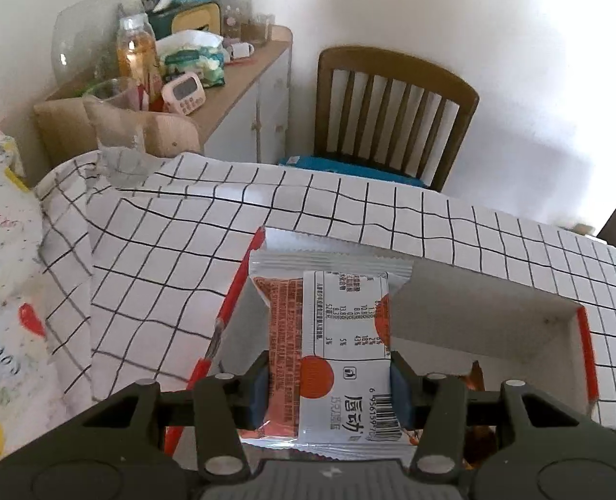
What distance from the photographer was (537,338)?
0.27m

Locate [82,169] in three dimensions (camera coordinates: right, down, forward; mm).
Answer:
(-302, -111, 408)

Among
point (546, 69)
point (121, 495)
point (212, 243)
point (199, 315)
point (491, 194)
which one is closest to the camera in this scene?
point (121, 495)

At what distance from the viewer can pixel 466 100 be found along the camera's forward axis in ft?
2.63

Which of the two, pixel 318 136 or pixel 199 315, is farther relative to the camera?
pixel 318 136

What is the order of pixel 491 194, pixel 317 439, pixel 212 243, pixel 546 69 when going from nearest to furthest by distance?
1. pixel 317 439
2. pixel 212 243
3. pixel 546 69
4. pixel 491 194

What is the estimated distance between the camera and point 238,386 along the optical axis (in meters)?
0.10

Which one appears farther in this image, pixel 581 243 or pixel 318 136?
pixel 318 136

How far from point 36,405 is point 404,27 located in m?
1.05

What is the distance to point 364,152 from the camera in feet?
3.55

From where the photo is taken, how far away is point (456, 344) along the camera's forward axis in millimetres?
309

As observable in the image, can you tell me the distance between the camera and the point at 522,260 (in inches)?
15.93

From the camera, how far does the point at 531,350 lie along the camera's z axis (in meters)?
0.29

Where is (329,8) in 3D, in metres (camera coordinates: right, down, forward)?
(0.047, -0.653, 0.816)

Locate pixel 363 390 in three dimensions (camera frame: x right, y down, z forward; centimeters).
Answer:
(1.9, 4.8, 11.8)

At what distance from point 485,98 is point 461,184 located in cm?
32.6

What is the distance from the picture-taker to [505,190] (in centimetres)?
110.5

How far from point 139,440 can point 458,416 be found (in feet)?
0.23

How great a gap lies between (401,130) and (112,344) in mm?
933

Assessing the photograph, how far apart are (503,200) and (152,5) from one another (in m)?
1.23

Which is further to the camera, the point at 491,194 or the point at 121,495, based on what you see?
the point at 491,194

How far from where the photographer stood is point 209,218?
416 mm

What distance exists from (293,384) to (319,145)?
105.1 centimetres
